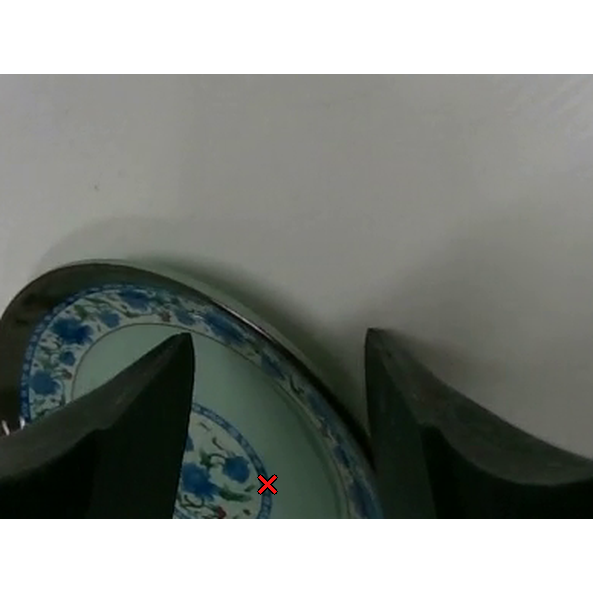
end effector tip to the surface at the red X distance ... 44 mm.
